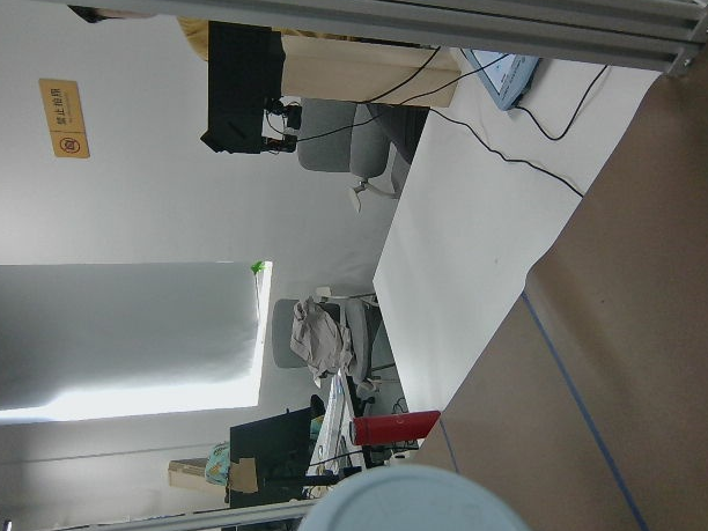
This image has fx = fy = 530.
Tell me how far it is between the spot at (x=370, y=21) and the spot at (x=580, y=185). Give it in metres. Return JSON. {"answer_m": 0.536}
distance from the spot at (x=484, y=270) to the spot at (x=618, y=494) (metres)? Return JSON. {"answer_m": 0.557}
Report the depth value at the spot at (x=441, y=329). Give it in metres. Return JSON. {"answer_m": 1.317}
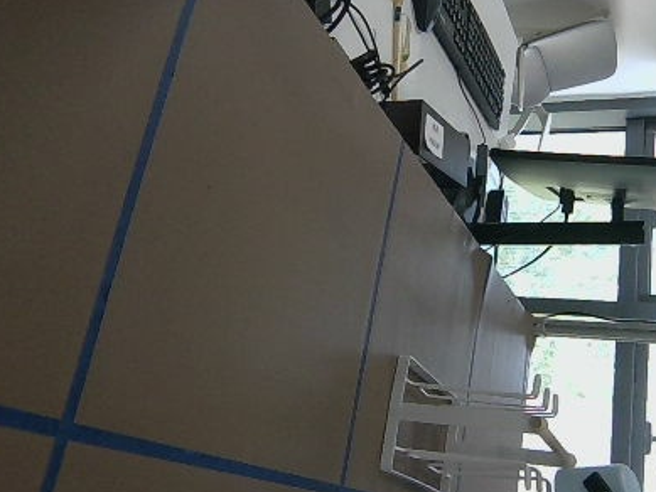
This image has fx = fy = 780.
Tell me how far it is between the spot at (x=279, y=197) and the spot at (x=486, y=240). Give it in metres. Return JSON. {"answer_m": 0.794}
distance from the spot at (x=75, y=56) to the spot at (x=95, y=64) (metres)? Return JSON. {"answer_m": 0.016}
Report the depth value at the spot at (x=486, y=240). Give it in metres. Return JSON. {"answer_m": 1.395}
